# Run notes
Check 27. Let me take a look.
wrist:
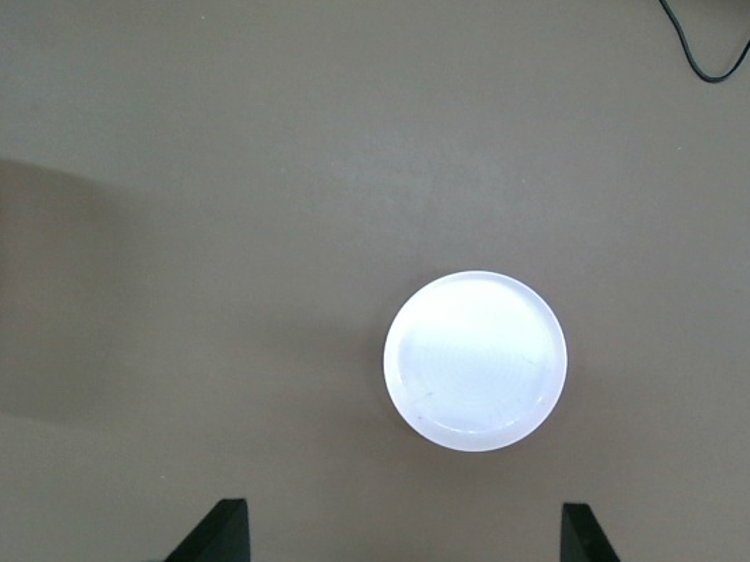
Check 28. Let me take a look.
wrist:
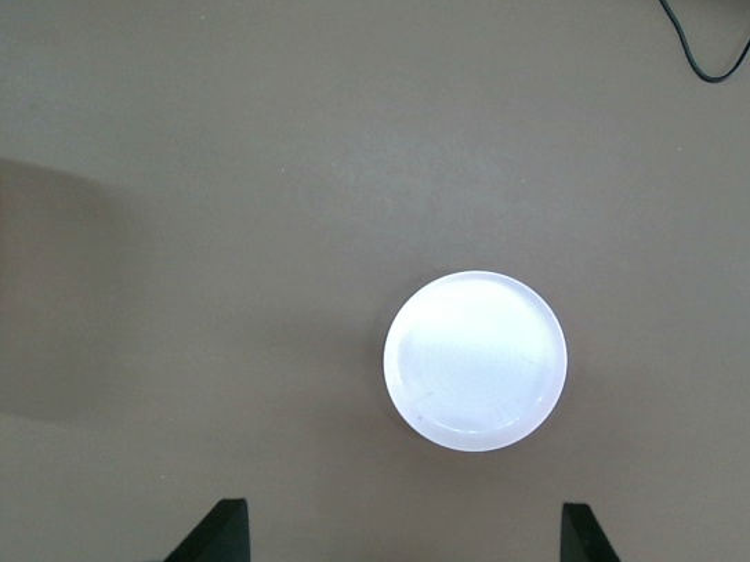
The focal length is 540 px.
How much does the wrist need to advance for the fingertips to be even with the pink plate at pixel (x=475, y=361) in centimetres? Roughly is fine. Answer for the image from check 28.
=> 38
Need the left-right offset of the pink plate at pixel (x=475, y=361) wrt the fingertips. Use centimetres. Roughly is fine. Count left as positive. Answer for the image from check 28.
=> -5
